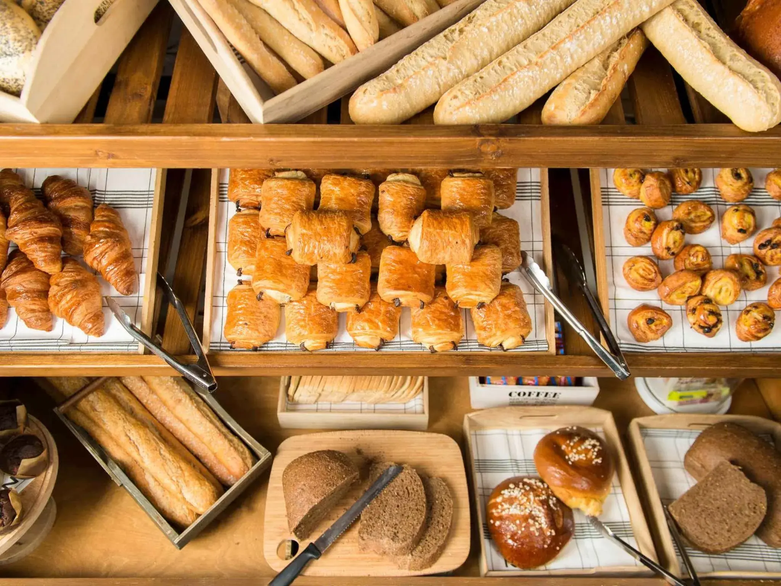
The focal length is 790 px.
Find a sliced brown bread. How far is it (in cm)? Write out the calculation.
Pixel: (720, 510)
Edge pixels: (682, 533), (760, 486)
Apparent size = √((760 - 682)² + (533 - 486)²) = 91 px
True size ≈ 13.3 cm
Distance = focal length × true size / apparent size = 790 × 13.3 / 91 = 115.5 cm
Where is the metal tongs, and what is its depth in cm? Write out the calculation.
Pixel: (568, 315)
Edge pixels: (526, 252), (627, 377)
Apparent size = √((627 - 526)² + (377 - 252)²) = 161 px
True size ≈ 21.0 cm
Distance = focal length × true size / apparent size = 790 × 21.0 / 161 = 103.0 cm
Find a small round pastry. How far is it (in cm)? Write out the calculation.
Pixel: (528, 522)
Edge pixels: (503, 481), (550, 559)
Apparent size = √((550 - 503)² + (559 - 481)²) = 91 px
True size ≈ 13.4 cm
Distance = focal length × true size / apparent size = 790 × 13.4 / 91 = 116.3 cm
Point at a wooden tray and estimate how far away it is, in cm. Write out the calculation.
Pixel: (362, 451)
Edge pixels: (265, 517), (465, 481)
Apparent size = √((465 - 265)² + (517 - 481)²) = 203 px
True size ≈ 31.5 cm
Distance = focal length × true size / apparent size = 790 × 31.5 / 203 = 122.6 cm
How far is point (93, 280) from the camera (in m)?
1.009
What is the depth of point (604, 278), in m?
1.050
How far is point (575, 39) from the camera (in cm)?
78.0
